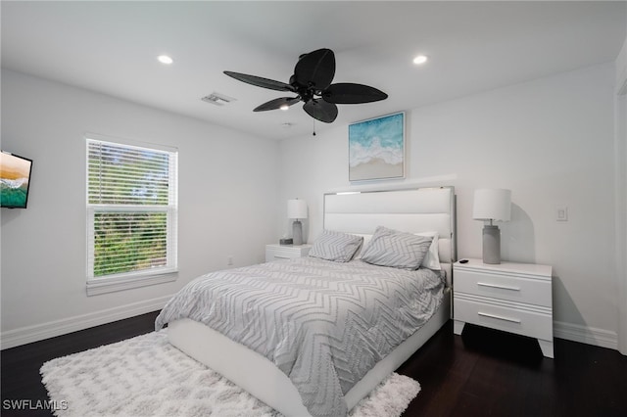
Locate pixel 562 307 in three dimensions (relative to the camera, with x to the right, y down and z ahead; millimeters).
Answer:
(2385, 951, 2779)

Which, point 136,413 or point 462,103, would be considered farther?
point 462,103

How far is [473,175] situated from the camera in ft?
10.7

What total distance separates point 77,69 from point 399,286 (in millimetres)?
3474

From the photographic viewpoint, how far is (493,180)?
315 centimetres

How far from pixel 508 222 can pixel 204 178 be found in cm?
383

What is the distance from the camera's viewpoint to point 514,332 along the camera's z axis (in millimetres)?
2529

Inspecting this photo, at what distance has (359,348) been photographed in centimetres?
174

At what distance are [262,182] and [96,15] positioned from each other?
3.20m

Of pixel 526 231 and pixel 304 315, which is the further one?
pixel 526 231

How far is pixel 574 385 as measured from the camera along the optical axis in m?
2.02

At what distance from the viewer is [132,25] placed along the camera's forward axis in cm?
208

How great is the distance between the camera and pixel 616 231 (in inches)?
99.3

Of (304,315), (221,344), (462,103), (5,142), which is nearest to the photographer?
(304,315)

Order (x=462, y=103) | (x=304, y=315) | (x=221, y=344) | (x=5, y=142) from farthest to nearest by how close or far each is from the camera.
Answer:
(x=462, y=103) > (x=5, y=142) > (x=221, y=344) > (x=304, y=315)

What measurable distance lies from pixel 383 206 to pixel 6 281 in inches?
155

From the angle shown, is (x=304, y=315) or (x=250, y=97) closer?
(x=304, y=315)

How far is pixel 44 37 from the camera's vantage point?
2203mm

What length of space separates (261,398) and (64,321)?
2.47 meters

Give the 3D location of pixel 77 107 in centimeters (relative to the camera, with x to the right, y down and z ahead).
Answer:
(-249, -107, 307)

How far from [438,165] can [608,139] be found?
1.46 metres

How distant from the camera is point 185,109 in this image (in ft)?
12.1

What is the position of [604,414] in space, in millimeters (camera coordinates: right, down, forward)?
(1729, 1223, 1724)
